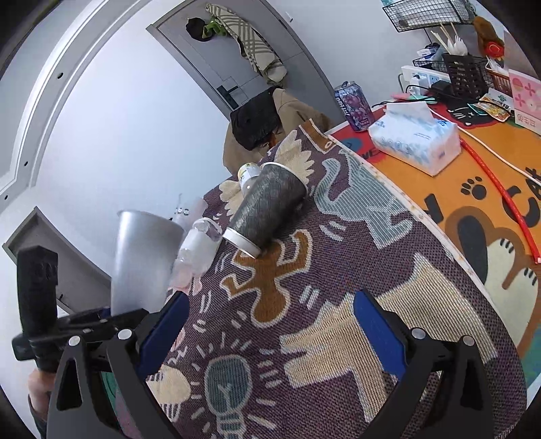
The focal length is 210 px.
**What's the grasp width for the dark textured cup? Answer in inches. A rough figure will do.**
Roughly 3 inches.

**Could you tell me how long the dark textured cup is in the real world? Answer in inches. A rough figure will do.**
Roughly 5 inches.

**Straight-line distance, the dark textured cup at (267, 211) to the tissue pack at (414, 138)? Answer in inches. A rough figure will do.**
Roughly 9 inches.

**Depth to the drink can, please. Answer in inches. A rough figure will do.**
Roughly 14 inches.

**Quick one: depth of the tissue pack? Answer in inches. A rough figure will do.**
Roughly 8 inches.

